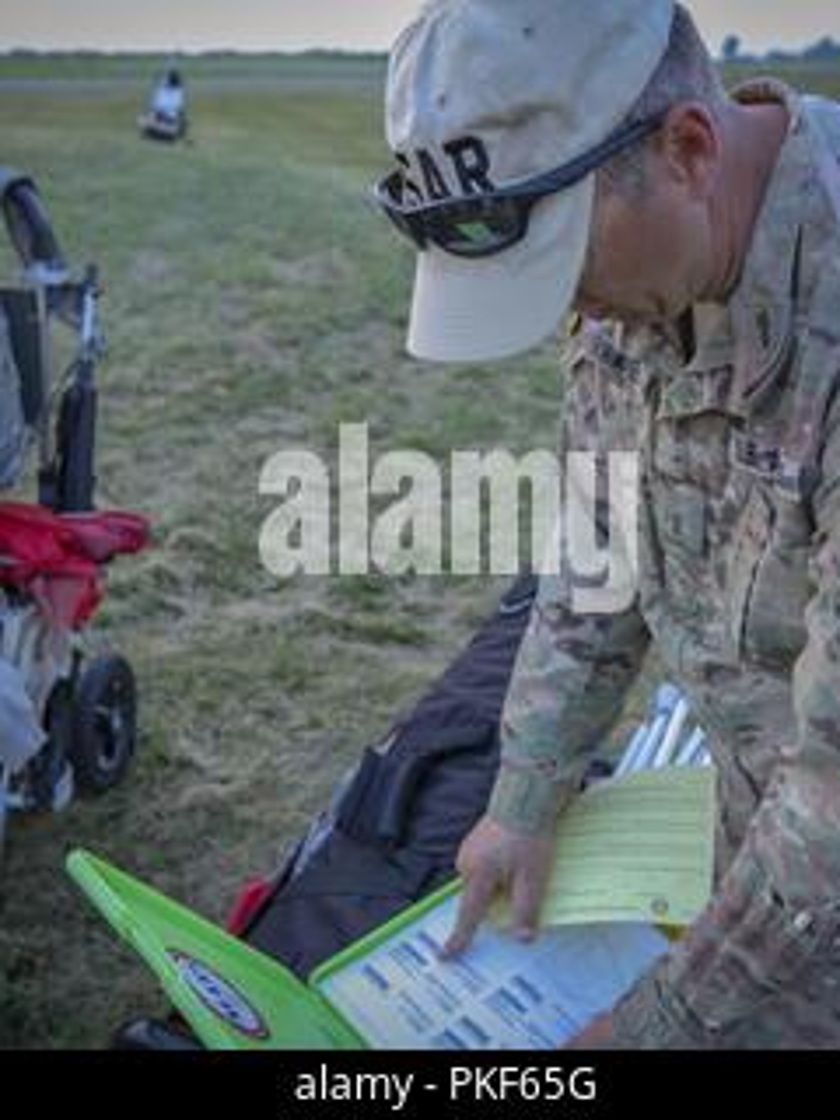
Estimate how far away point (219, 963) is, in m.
1.522
